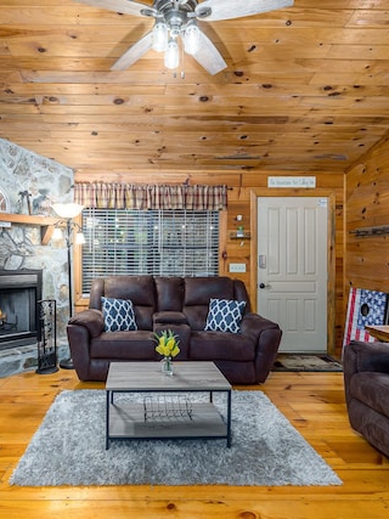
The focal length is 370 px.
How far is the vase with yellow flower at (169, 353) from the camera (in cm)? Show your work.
Opposite edges: (165, 330), (170, 376)
Physical size: about 32.4 cm
Size in the image = sqrt((170 - 165)^2 + (376 - 330)^2) = 46 px
Depth = focal length * physical size / size in the image = 370 * 32.4 / 46 = 260.6 cm
